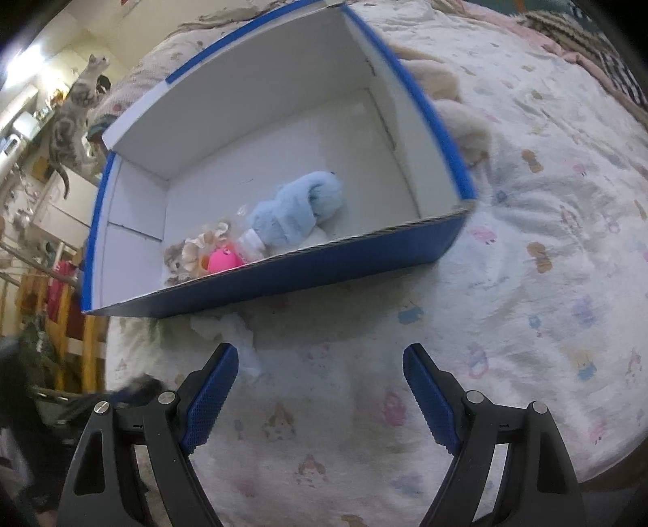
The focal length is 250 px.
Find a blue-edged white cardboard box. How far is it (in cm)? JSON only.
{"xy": [300, 92], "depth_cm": 22.4}
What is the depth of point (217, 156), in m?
0.288
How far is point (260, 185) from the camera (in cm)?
25.1
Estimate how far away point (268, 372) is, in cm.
19.9
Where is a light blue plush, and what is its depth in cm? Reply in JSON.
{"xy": [307, 202], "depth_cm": 16.5}
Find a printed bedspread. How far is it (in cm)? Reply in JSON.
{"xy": [534, 306], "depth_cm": 13.9}
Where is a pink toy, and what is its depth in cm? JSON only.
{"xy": [223, 258], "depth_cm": 20.7}
